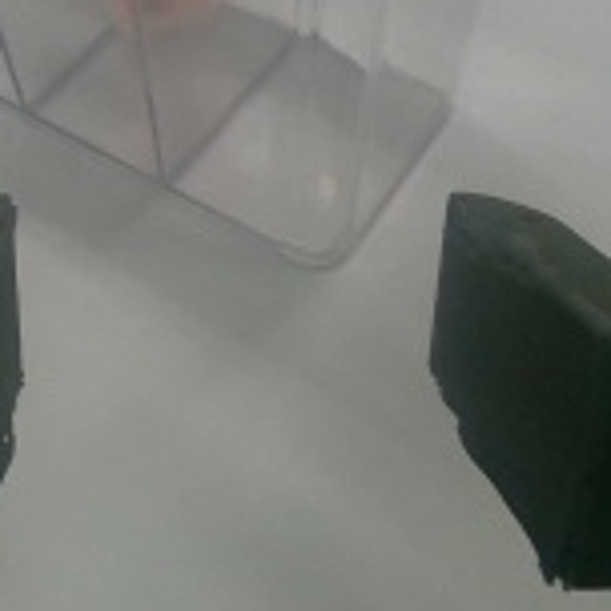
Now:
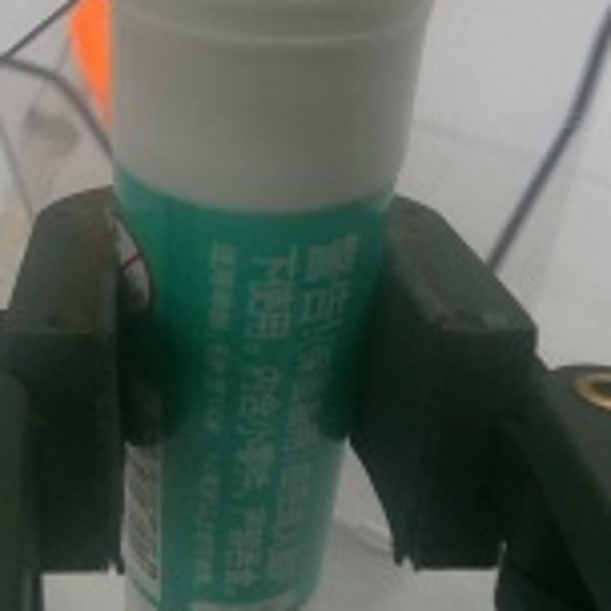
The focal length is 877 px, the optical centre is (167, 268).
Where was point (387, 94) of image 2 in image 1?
moved
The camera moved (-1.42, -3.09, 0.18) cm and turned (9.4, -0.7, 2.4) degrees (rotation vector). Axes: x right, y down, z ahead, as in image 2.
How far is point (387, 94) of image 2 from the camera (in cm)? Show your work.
Same point in image 1: it moved, so can't triangulate
Depth by eye ~ 7.4 cm
